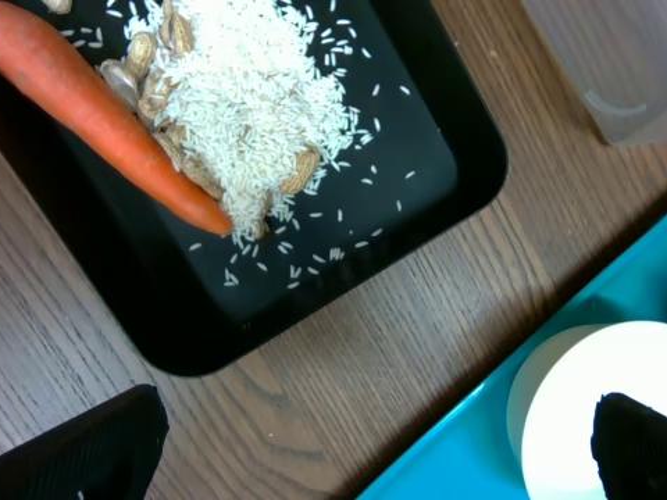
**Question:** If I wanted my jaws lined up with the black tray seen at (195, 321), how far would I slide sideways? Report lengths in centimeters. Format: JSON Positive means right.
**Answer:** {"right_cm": -9.4}

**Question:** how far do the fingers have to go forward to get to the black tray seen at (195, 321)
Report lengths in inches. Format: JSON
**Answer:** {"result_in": 4.6}

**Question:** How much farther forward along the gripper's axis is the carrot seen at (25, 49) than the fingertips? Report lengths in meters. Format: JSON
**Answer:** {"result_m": 0.130}

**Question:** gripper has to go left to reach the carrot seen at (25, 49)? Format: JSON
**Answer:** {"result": true}

